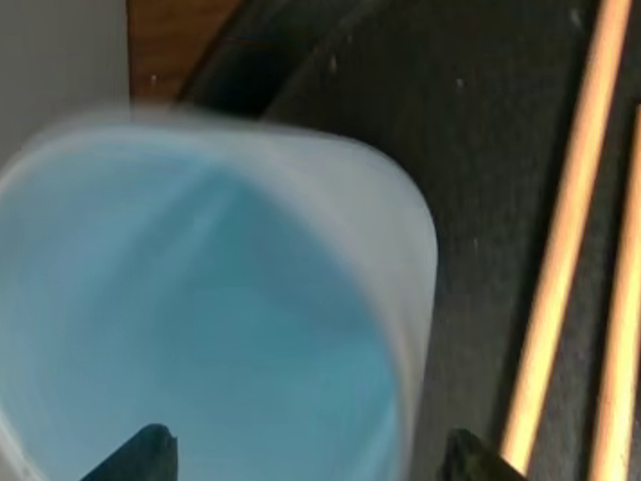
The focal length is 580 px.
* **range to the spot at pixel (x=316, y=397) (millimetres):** 119
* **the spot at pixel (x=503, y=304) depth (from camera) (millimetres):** 153
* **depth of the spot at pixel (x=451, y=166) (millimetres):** 154
